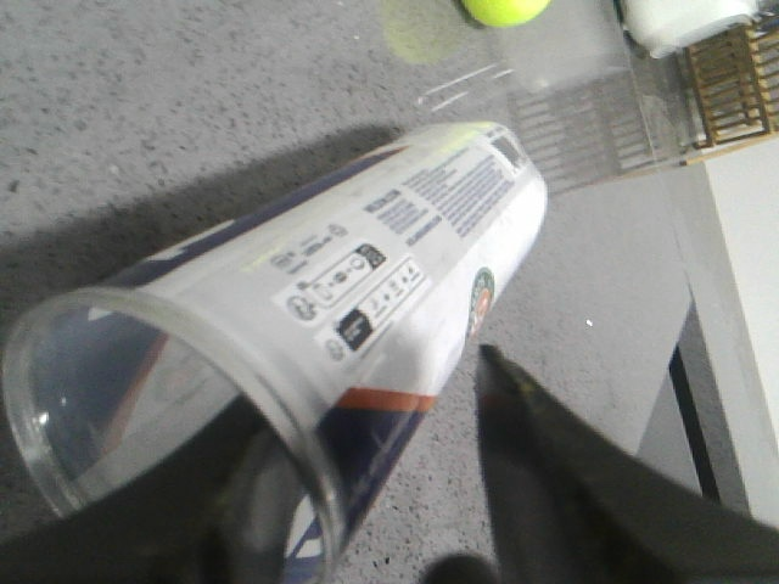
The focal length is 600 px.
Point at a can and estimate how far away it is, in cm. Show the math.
Location: (329, 307)
Endpoints: (237, 219), (369, 505)
Apparent size = √((369 − 237)² + (505 − 219)²) = 315 px
True size ≈ 6.8 cm
Depth = focal length × true size / apparent size = 600 × 6.8 / 315 = 13.0 cm
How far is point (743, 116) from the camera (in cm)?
115.9
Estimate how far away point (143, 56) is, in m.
0.195
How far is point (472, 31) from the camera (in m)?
0.418
